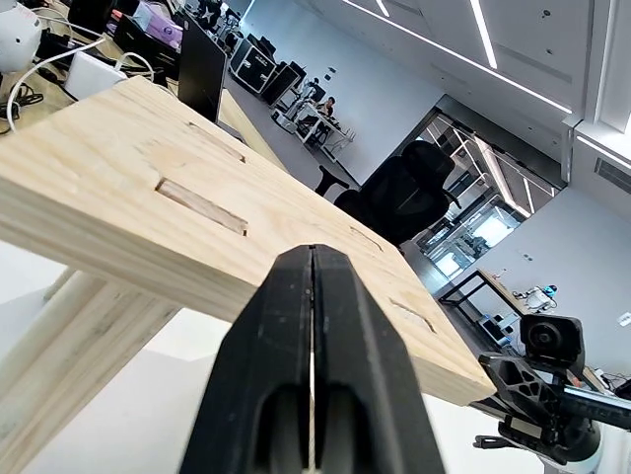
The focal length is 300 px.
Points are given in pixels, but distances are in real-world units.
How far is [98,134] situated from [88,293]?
61mm

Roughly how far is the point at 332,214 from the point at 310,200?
0.84 inches

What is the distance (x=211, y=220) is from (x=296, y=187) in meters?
0.119

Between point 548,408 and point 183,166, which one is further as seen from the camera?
point 548,408

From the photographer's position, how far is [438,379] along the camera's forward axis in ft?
0.499

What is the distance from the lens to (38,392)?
0.134 metres

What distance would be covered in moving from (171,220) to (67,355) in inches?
3.31

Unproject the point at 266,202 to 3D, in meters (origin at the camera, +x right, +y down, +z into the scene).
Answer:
(-0.026, -0.023, 0.166)

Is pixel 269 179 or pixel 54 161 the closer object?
pixel 54 161

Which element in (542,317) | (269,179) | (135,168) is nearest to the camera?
(135,168)

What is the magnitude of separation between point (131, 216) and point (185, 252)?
1.9cm

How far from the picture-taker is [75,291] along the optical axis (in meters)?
0.115

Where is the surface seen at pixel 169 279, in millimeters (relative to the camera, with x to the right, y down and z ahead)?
(-46, 11, 95)

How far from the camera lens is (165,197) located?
0.110 m

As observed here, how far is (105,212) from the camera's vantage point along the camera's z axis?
85 mm

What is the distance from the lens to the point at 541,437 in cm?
25.2

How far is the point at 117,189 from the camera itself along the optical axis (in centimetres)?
9.6

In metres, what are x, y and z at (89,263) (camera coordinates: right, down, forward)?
(-0.065, 0.006, 0.087)

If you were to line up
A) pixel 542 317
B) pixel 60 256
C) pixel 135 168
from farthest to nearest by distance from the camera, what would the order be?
1. pixel 542 317
2. pixel 135 168
3. pixel 60 256

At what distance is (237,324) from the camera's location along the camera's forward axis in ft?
0.218

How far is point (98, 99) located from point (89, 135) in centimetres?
4.4

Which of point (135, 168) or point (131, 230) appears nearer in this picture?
point (131, 230)

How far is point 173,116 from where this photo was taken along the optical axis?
7.07 inches
